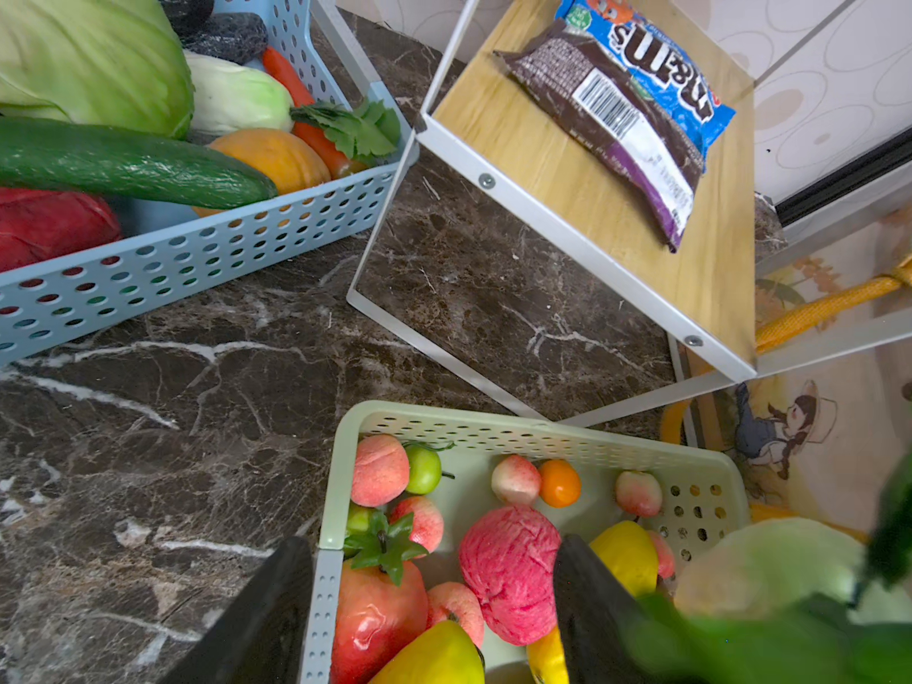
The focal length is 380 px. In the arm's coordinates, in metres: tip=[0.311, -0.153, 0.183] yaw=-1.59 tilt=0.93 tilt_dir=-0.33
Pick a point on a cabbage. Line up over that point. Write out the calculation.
Cabbage: at (68, 60)
Going straight down, the gripper lands at: (348, 543)
Gap right in the image ~ -0.146 m
Gap up in the image ~ 0.187 m
Image right, in the arm's axes = (cos(yaw), sin(yaw)) = (cos(-1.59), sin(-1.59)) = (-0.019, -1.000)
Image up, in the arm's axes = (-sin(yaw), cos(yaw)) = (1.000, -0.019)
Move = gap right * image right + gap up * image up = -0.146 * (-0.019, -1.000) + 0.187 * (1.000, -0.019) = (0.190, 0.142) m
New position = tip + move = (0.311, -0.153) + (0.190, 0.142) = (0.501, -0.011) m
Distance to move = sqrt(0.190**2 + 0.142**2) = 0.237 m
Already lined up (within 0.02 m)? 0.237 >= 0.02, so no
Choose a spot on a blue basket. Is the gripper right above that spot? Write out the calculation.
Blue basket: at (41, 317)
Going straight down, the gripper lands at: (348, 543)
Gap right in the image ~ -0.152 m
Gap up in the image ~ 0.097 m
Image right, in the arm's axes = (cos(yaw), sin(yaw)) = (cos(-1.59), sin(-1.59)) = (-0.019, -1.000)
Image up, in the arm's axes = (-sin(yaw), cos(yaw)) = (1.000, -0.019)
Move = gap right * image right + gap up * image up = -0.152 * (-0.019, -1.000) + 0.097 * (1.000, -0.019) = (0.100, 0.150) m
New position = tip + move = (0.311, -0.153) + (0.100, 0.150) = (0.411, -0.003) m
Distance to move = sqrt(0.100**2 + 0.150**2) = 0.180 m
Lined up (within 0.02 m)? 0.180 >= 0.02, so no
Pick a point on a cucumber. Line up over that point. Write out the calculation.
Cucumber: at (155, 176)
Going straight down, the gripper lands at: (348, 543)
Gap right in the image ~ -0.107 m
Gap up in the image ~ 0.152 m
Image right, in the arm's axes = (cos(yaw), sin(yaw)) = (cos(-1.59), sin(-1.59)) = (-0.019, -1.000)
Image up, in the arm's axes = (-sin(yaw), cos(yaw)) = (1.000, -0.019)
Move = gap right * image right + gap up * image up = -0.107 * (-0.019, -1.000) + 0.152 * (1.000, -0.019) = (0.154, 0.104) m
New position = tip + move = (0.311, -0.153) + (0.154, 0.104) = (0.465, -0.049) m
Distance to move = sqrt(0.154**2 + 0.104**2) = 0.186 m
Already lined up (within 0.02 m)? 0.186 >= 0.02, so no
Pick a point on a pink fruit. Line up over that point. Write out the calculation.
Pink fruit: at (516, 478)
Going straight down, the gripper lands at: (348, 543)
Gap right in the image ~ 0.124 m
Gap up in the image ~ 0.032 m
Image right, in the arm's axes = (cos(yaw), sin(yaw)) = (cos(-1.59), sin(-1.59)) = (-0.019, -1.000)
Image up, in the arm's axes = (-sin(yaw), cos(yaw)) = (1.000, -0.019)
Move = gap right * image right + gap up * image up = 0.124 * (-0.019, -1.000) + 0.032 * (1.000, -0.019) = (0.030, -0.125) m
New position = tip + move = (0.311, -0.153) + (0.030, -0.125) = (0.341, -0.278) m
Distance to move = sqrt(0.030**2 + (-0.125)**2) = 0.129 m
Already lined up (within 0.02 m)? 0.129 >= 0.02, so no
